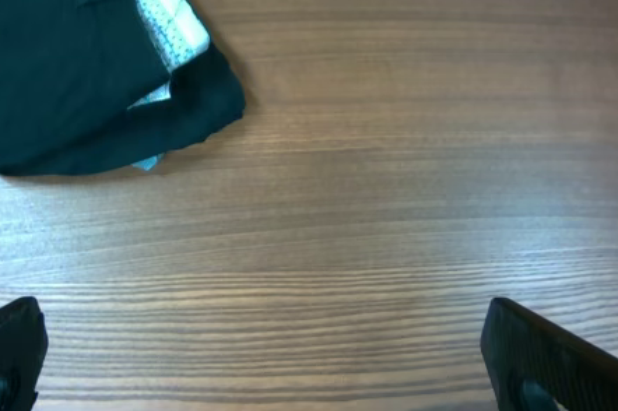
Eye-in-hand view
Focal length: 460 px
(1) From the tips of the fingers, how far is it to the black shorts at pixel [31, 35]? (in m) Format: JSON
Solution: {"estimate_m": 0.354}
